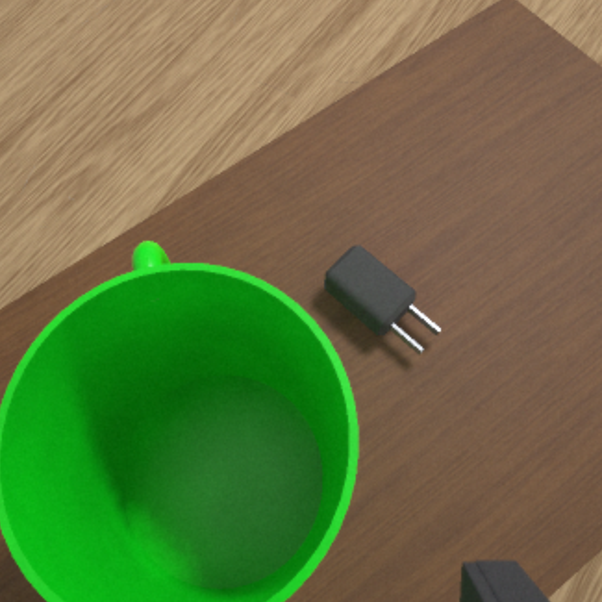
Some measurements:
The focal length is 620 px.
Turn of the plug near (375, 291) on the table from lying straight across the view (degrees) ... 44 degrees
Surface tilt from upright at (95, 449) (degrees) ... 2 degrees
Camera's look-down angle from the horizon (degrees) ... 70 degrees
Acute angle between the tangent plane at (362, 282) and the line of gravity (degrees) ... 89 degrees
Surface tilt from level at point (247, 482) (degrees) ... 0 degrees
